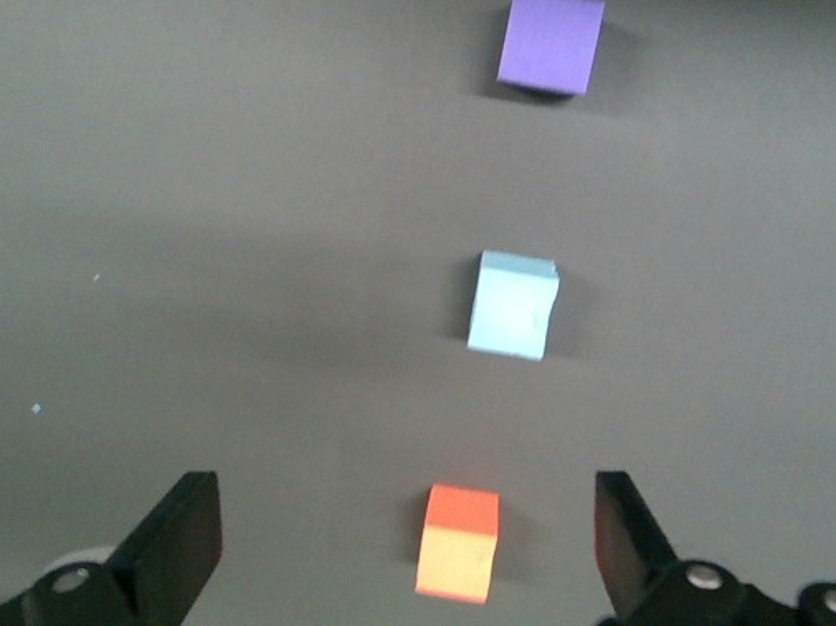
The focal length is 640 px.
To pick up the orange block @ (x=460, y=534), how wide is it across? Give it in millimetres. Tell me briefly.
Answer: Maybe 58 mm.
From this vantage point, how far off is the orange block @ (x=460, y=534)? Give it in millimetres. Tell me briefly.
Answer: About 517 mm from the camera.
